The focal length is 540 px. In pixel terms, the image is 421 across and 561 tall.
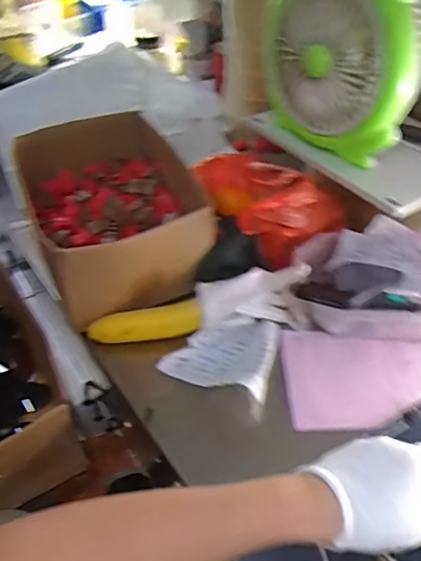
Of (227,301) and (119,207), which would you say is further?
(119,207)

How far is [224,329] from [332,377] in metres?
0.143

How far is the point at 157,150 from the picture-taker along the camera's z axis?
3.053 feet

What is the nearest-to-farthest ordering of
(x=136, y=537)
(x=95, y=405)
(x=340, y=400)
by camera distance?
(x=136, y=537), (x=340, y=400), (x=95, y=405)

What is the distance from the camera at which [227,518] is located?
33.2cm

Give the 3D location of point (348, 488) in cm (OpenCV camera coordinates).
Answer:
(9.0, 13.6, 34.0)

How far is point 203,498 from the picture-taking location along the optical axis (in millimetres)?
345

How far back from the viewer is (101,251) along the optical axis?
0.626 meters

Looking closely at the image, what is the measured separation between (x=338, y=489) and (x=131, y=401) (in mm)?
338

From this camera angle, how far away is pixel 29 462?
62.7 cm

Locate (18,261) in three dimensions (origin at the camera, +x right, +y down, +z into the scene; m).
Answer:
(-0.364, -0.034, 1.038)

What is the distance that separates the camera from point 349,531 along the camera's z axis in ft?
1.068

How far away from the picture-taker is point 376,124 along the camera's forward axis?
66.3 centimetres

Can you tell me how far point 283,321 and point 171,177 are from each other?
0.301m

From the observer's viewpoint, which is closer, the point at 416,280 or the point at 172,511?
the point at 172,511

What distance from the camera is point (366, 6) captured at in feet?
2.112

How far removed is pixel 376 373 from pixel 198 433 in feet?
0.740

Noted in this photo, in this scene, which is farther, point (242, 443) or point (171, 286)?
point (171, 286)

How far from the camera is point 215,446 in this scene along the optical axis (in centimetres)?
61.3

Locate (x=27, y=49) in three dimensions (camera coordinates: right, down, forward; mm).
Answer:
(-504, -636, 1541)

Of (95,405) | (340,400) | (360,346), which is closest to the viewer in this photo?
(340,400)

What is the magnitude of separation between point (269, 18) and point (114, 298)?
444 millimetres

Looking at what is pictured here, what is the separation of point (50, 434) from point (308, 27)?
1.924ft
